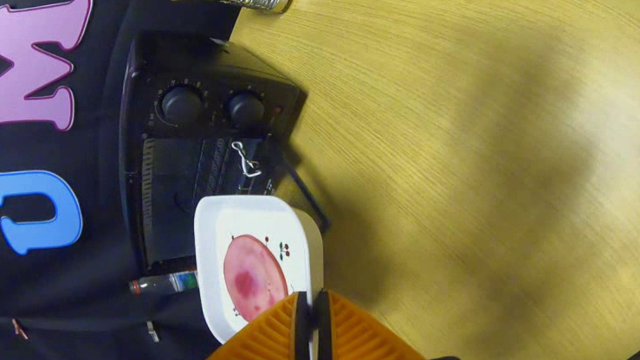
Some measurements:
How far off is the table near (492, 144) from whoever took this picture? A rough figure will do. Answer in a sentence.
That's 18 centimetres.
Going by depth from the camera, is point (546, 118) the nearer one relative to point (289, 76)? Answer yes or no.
yes
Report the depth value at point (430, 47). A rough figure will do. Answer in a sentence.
Its depth is about 20 centimetres.
